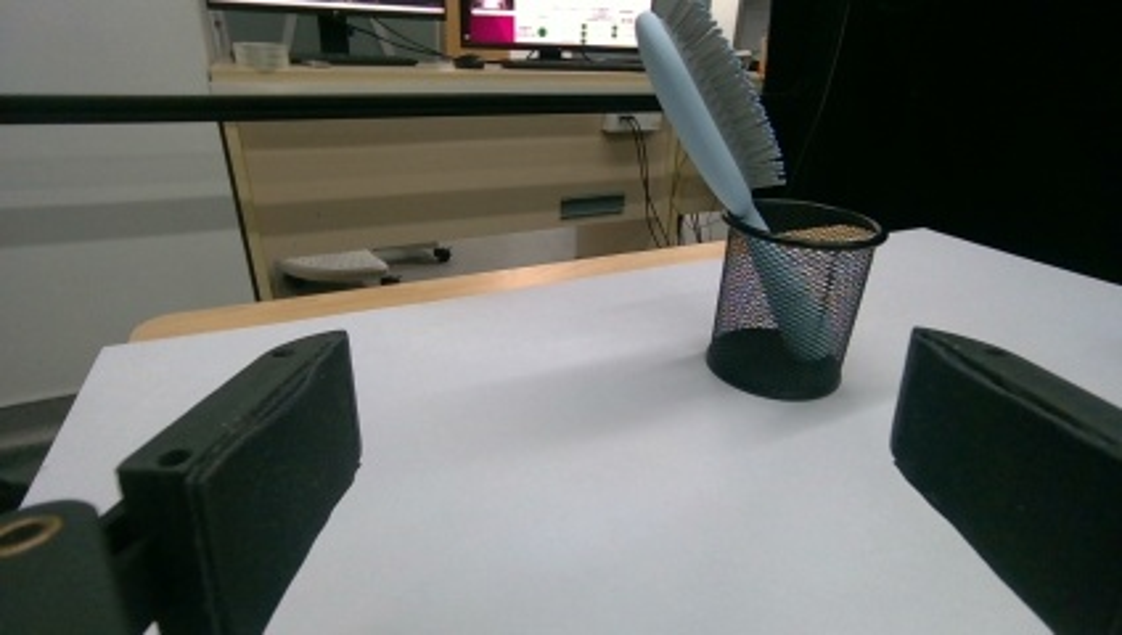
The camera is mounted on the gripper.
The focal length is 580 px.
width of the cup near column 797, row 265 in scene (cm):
7.3
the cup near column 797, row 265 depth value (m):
0.300
